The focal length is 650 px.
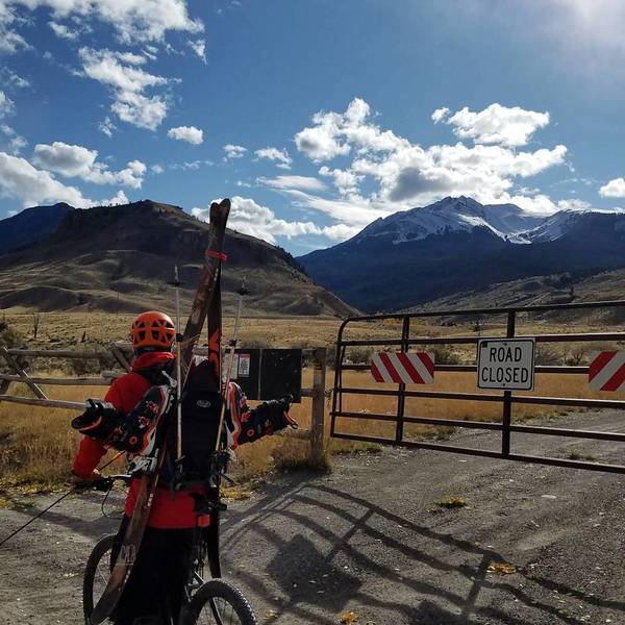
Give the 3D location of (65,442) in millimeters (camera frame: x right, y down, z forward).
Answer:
(-3637, 1906, 9578)

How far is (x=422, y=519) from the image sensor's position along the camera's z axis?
6688 millimetres

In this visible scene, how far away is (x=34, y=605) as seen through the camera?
474 centimetres

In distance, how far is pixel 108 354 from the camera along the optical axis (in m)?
10.2

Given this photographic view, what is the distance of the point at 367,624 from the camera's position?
4395 millimetres

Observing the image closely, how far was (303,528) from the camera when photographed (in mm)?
6402

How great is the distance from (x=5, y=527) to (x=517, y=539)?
5.07 meters

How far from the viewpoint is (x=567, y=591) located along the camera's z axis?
193 inches

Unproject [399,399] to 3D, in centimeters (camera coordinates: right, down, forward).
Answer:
(115, 115, 865)

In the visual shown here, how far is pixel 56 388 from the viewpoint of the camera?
58.3 ft

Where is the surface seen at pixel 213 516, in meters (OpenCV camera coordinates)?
(-0.54, 1.11, 3.56)

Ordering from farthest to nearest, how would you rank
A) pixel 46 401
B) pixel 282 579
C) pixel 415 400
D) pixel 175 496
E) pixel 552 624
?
1. pixel 415 400
2. pixel 46 401
3. pixel 282 579
4. pixel 552 624
5. pixel 175 496

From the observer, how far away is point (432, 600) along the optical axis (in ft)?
15.7

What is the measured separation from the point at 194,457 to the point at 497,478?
18.9 ft

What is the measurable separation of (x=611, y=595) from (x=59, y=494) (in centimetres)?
616

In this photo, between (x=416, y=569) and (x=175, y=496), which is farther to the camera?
(x=416, y=569)

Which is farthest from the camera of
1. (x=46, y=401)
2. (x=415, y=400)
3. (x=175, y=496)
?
(x=415, y=400)

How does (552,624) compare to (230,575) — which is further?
(230,575)

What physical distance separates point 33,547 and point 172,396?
12.0ft

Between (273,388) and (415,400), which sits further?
(415,400)

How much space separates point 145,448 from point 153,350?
0.63 meters

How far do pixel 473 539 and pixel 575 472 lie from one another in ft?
10.0

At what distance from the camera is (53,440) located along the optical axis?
9.70 m
